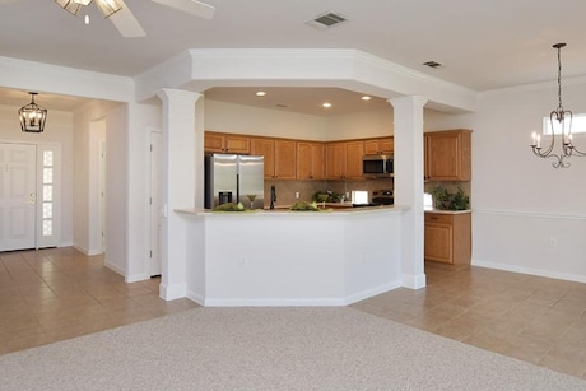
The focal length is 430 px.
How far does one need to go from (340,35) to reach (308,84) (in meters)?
0.82

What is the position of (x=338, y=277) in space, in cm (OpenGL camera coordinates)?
(50, -88, -469)

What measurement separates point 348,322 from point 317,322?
0.94ft

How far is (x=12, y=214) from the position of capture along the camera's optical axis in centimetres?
840

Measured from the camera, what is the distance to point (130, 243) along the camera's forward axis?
6.00 metres

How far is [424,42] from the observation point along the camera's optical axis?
400 cm

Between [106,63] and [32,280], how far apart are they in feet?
10.3

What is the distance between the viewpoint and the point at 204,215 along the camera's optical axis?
183 inches

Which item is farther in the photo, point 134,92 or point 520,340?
point 134,92

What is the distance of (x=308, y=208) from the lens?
4799 mm

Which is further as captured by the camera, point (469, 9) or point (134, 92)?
point (134, 92)

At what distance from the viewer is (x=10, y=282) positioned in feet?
20.0

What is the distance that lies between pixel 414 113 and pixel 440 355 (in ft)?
9.76

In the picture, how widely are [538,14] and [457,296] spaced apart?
3.10 meters

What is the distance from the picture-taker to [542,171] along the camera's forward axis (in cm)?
571

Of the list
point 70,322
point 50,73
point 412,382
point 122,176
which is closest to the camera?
point 412,382

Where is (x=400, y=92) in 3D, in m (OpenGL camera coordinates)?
(1.29, 1.24, -4.97)

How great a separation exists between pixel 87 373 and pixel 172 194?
2222 millimetres

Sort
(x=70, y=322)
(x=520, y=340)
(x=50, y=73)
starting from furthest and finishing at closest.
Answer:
1. (x=50, y=73)
2. (x=70, y=322)
3. (x=520, y=340)

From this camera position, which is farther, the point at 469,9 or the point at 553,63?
the point at 553,63

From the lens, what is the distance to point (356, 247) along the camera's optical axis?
482 cm

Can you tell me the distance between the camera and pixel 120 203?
627 cm

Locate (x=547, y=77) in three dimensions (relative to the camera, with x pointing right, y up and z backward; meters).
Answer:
(3.32, 1.55, -5.23)
